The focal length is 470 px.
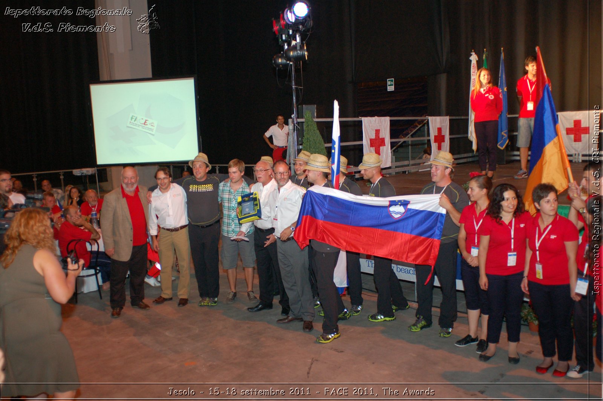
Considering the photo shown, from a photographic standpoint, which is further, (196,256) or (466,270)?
(196,256)

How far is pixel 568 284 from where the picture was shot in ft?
12.3

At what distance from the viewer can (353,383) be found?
3.93 m

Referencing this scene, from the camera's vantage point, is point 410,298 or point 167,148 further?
point 167,148

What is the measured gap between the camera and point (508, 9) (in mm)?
11375

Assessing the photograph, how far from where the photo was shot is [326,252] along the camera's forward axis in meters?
4.86

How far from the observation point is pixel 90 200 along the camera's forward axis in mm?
7875

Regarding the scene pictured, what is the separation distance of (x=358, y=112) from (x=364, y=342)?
551 inches

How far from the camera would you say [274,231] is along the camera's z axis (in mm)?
5547

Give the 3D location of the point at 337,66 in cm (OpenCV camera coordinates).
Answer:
(98, -371, 1300)

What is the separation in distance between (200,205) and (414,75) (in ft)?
26.3

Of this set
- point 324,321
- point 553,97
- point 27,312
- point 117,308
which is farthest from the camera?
point 553,97

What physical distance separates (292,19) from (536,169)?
501 cm

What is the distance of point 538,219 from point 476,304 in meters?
1.06

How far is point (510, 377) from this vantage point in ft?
12.8

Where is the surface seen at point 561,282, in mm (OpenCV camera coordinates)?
(2074, 650, 3750)

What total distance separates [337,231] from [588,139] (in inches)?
189

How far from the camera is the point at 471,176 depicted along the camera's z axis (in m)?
4.98

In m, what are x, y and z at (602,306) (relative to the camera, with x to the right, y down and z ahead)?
(1.91, 0.68, 2.99)

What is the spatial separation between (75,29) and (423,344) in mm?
14002

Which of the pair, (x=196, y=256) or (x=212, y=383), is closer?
(x=212, y=383)

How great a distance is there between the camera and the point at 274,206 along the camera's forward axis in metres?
5.39

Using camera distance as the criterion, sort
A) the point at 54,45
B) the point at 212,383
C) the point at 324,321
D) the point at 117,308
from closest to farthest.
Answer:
the point at 212,383
the point at 324,321
the point at 117,308
the point at 54,45
